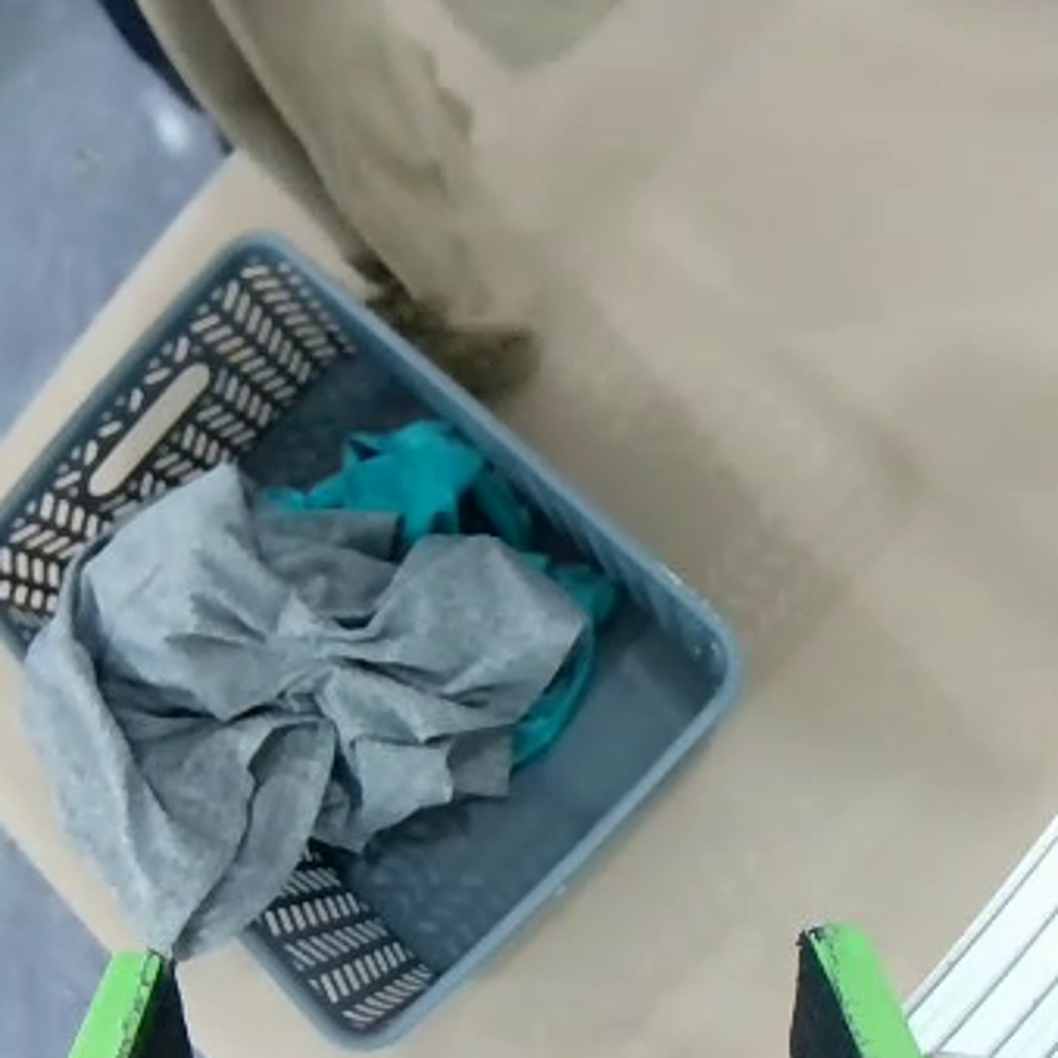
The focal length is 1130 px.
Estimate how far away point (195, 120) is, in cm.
176.9
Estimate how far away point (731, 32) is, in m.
0.58
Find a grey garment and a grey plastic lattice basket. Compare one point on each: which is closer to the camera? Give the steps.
Grey garment: at (257, 688), depth ≈ 45.4 cm
Grey plastic lattice basket: at (269, 366), depth ≈ 57.5 cm
Compare the depths: 45.4 < 57.5
Answer: grey garment
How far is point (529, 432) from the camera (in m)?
0.58
